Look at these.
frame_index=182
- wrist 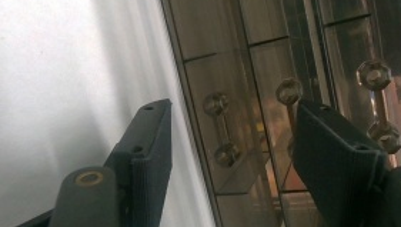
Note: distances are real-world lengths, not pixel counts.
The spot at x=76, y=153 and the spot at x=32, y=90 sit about 23 mm from each other.
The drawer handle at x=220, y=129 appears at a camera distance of 152 mm.
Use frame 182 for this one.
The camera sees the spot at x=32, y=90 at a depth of 84 mm.
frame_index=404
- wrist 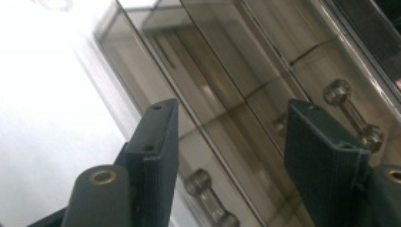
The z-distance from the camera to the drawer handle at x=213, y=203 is 176 mm.
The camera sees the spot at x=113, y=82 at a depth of 173 mm.
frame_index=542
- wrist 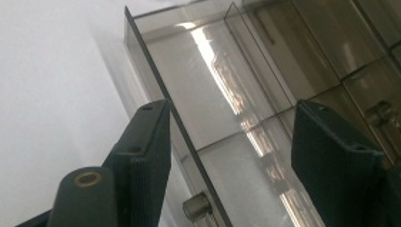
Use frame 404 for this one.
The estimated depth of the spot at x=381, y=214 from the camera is 58 mm.
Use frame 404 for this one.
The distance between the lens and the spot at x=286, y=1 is 148 mm.
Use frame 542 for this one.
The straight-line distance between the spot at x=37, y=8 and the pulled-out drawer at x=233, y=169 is 140 mm.
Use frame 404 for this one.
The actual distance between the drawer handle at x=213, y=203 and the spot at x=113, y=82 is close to 88 mm.
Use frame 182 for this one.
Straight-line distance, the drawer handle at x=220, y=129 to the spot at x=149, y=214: 86 mm.
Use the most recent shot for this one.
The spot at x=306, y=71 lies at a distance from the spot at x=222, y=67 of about 50 mm.
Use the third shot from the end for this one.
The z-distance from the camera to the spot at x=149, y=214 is 70 mm.
